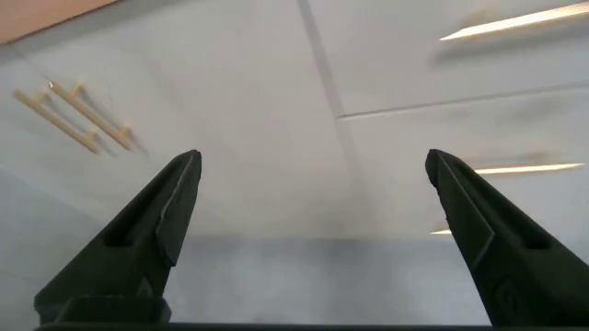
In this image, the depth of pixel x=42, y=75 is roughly 41.6 cm.
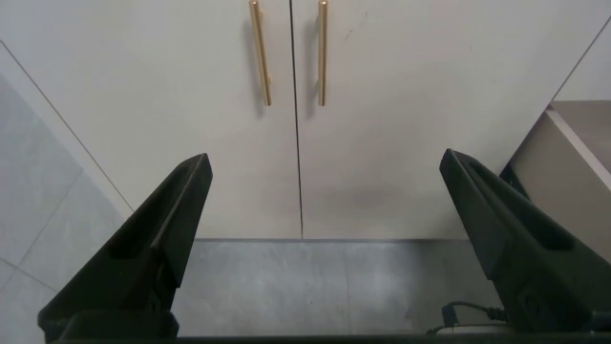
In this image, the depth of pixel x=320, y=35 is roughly 35.3 cm.
